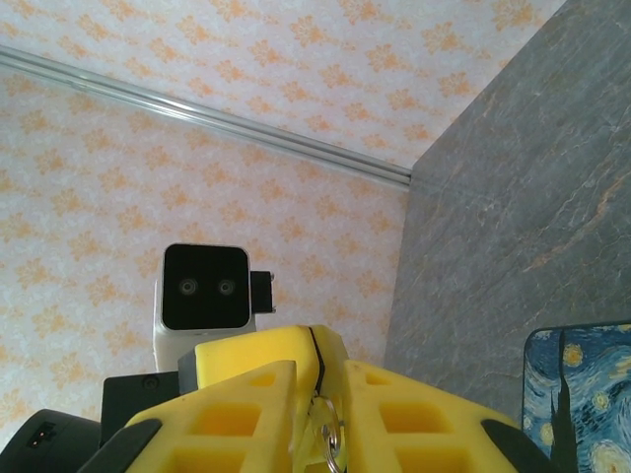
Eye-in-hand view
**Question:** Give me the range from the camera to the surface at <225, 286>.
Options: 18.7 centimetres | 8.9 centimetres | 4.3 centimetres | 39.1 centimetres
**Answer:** 18.7 centimetres

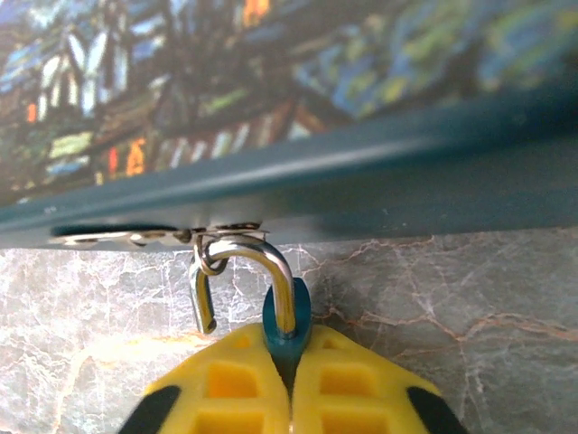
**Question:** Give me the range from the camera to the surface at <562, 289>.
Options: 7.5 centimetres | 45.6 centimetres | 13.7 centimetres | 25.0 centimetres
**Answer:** 7.5 centimetres

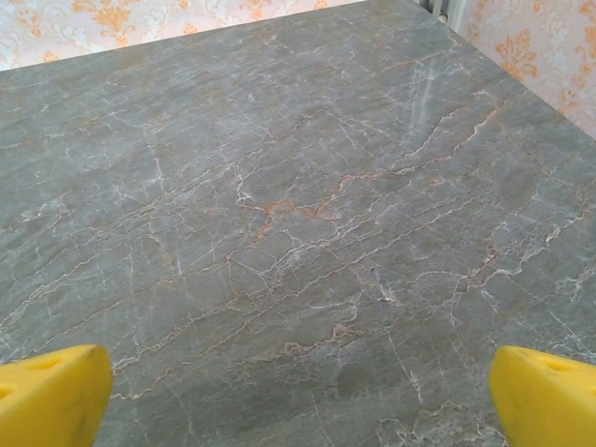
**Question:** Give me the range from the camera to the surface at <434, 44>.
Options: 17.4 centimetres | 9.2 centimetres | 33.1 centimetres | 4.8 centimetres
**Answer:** 33.1 centimetres

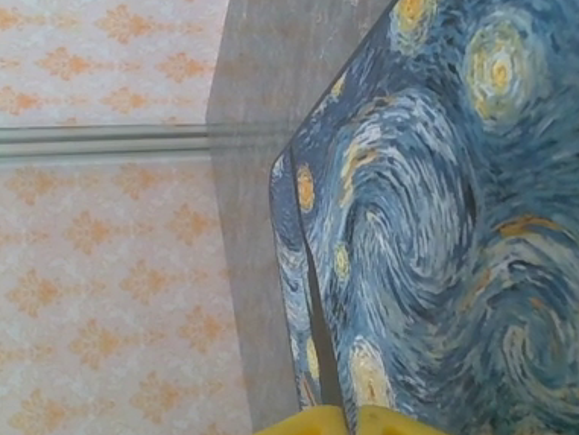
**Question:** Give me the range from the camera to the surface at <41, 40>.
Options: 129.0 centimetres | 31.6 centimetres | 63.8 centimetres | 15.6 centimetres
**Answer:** 63.8 centimetres

